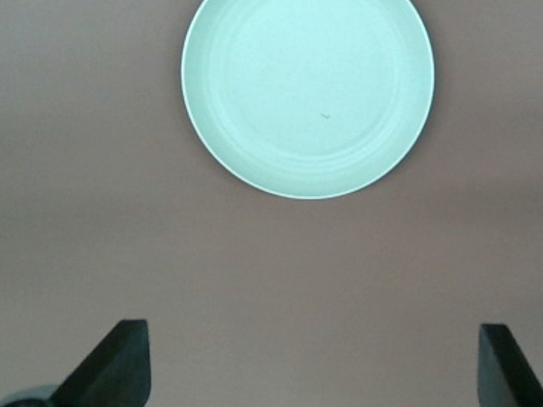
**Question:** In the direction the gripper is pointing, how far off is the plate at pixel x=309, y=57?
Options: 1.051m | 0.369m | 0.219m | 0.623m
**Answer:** 0.369m

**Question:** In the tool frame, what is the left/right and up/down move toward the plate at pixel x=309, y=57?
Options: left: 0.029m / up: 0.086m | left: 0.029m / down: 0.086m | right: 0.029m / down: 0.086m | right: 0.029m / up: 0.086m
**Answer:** left: 0.029m / up: 0.086m

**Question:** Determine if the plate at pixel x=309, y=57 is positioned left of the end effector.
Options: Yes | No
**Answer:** Yes

